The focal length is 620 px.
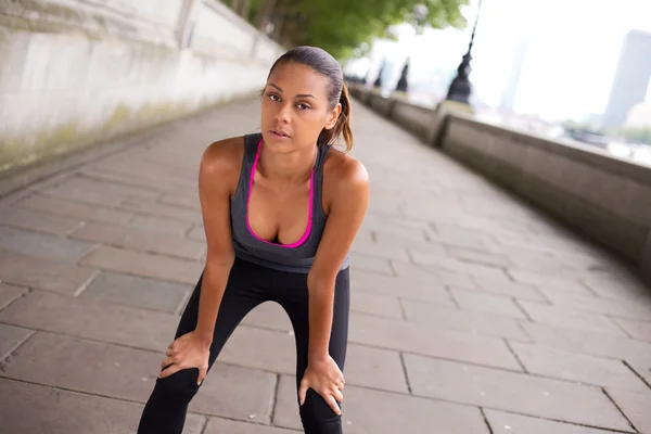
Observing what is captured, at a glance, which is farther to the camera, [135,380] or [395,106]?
[395,106]

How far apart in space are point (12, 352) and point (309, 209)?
1.52 meters

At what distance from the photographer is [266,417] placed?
7.73ft

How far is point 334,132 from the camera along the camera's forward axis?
1.75 m

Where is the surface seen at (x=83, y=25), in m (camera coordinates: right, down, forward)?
(-2.13, -1.68, 5.46)

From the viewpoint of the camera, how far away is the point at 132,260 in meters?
3.68

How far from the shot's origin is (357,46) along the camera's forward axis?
156 ft

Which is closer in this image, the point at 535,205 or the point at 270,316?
the point at 270,316

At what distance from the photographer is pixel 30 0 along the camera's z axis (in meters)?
4.48

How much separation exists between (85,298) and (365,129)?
44.9ft

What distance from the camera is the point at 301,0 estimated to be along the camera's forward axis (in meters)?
34.8

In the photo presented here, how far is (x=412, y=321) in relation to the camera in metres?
3.61

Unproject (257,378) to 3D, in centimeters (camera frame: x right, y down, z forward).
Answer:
(-29, 68, 264)

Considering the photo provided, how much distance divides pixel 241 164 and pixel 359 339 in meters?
1.85

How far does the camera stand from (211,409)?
2340mm

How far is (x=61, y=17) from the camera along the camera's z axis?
506 centimetres

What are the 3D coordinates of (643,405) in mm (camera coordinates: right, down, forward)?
(1565, 925, 3053)

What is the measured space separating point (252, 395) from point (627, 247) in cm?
497

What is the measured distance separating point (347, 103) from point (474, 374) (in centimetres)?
188

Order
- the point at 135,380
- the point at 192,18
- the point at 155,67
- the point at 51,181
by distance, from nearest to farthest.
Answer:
the point at 135,380
the point at 51,181
the point at 155,67
the point at 192,18

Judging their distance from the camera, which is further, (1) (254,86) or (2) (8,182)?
(1) (254,86)

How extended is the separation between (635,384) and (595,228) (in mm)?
3998

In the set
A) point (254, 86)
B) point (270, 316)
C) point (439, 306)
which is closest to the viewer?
point (270, 316)
